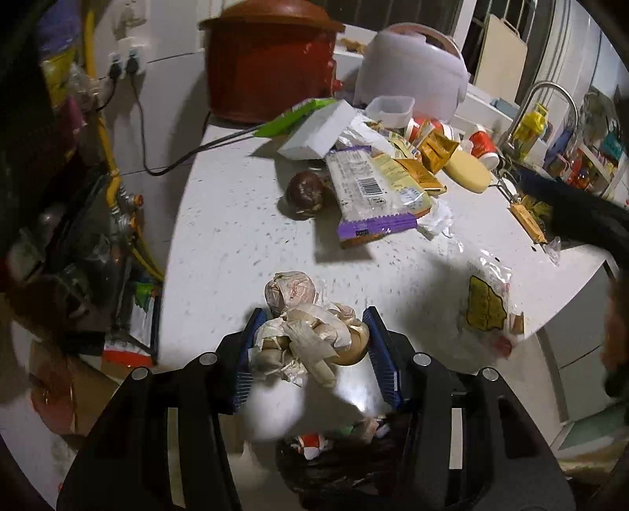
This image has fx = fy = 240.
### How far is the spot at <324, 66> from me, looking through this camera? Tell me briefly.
Maybe 10.9 inches.

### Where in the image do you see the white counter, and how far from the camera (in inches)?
<236, 244>, 7.4 inches

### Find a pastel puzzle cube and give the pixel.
There isn't a pastel puzzle cube in this view.

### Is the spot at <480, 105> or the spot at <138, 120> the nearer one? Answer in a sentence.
Pretty sure it's the spot at <138, 120>.

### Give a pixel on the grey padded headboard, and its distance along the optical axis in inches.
I can't see the grey padded headboard here.

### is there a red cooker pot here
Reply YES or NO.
YES

